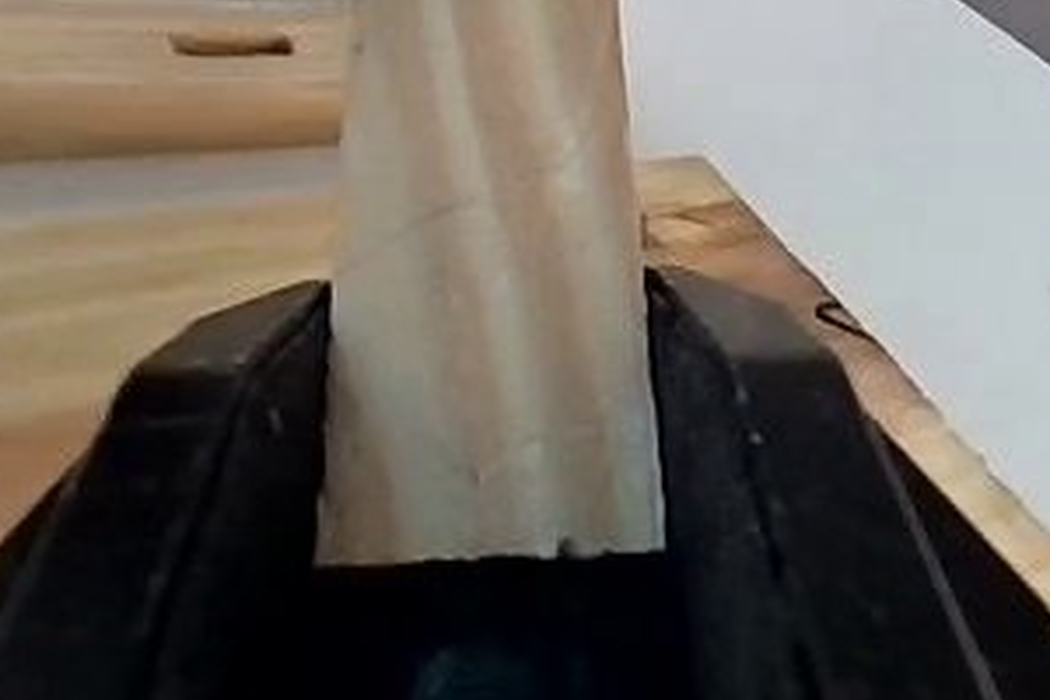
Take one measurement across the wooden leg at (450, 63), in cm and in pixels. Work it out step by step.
Real size ~ 2.7 cm
Opposite edges: (351, 63), (621, 63)
Size in the image = 621 - 351 = 270 px
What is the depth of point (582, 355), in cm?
9.0
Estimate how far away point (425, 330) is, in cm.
9.2
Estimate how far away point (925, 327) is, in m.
0.297
